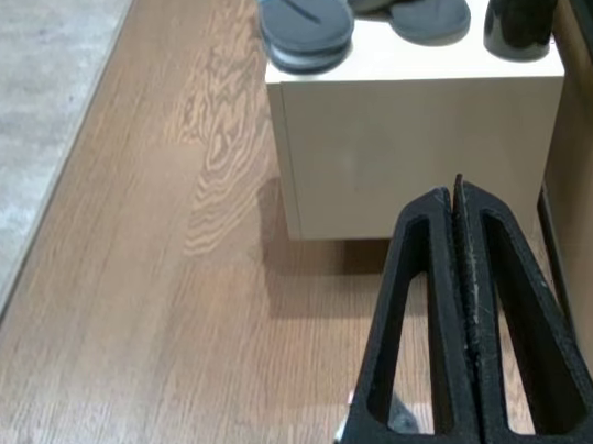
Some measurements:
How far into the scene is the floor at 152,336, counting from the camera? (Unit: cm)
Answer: 113.7 centimeters
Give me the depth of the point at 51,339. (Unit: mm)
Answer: 1154 millimeters
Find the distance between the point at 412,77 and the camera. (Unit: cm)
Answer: 88.2 centimeters
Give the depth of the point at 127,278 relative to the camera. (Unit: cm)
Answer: 122.5 centimeters
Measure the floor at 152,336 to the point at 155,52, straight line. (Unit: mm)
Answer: 801 millimeters
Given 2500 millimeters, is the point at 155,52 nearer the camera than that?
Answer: yes
